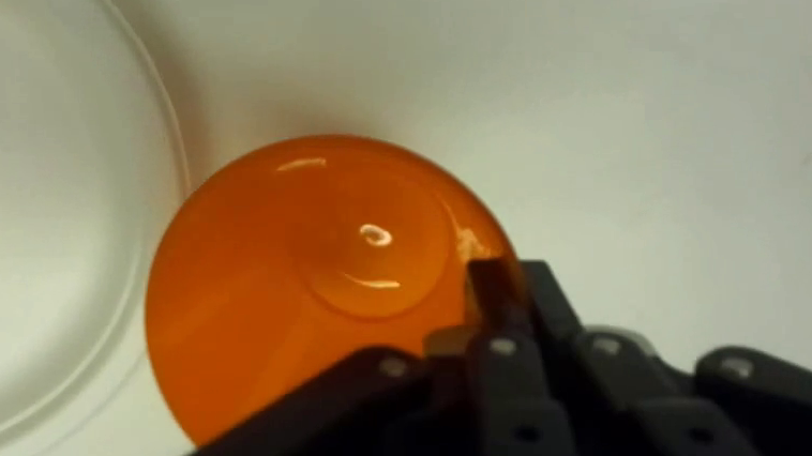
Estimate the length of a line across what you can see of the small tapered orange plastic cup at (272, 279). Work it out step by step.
True span ≈ 7.9 cm
Opposite edges: (145, 332), (474, 196)
Span in the image = √((474 - 145)² + (332 - 196)²) = 356 px
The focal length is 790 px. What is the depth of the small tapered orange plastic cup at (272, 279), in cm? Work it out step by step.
Depth = focal length × true span / span in the image = 790 × 7.9 / 356 = 17.5 cm
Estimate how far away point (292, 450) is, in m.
0.10
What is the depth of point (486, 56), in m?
0.24
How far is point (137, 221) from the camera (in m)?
0.23
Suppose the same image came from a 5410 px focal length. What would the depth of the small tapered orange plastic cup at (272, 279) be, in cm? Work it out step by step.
Depth = focal length × true span / span in the image = 5410 × 7.9 / 356 = 120.1 cm
